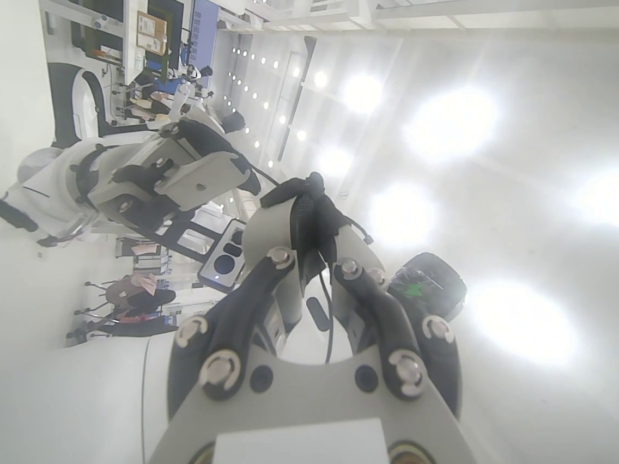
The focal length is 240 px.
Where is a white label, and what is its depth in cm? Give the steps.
Location: (298, 457)
Edge pixels: (212, 456), (388, 456)
Apparent span = 388 - 212 = 176 px
Real span ~ 3.5 cm
Distance from the camera = focal length * real span / apparent span = 240 * 3.5 / 176 = 4.8 cm
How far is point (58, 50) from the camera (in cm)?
203.3
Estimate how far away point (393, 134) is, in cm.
309.0
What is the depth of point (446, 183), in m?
2.584
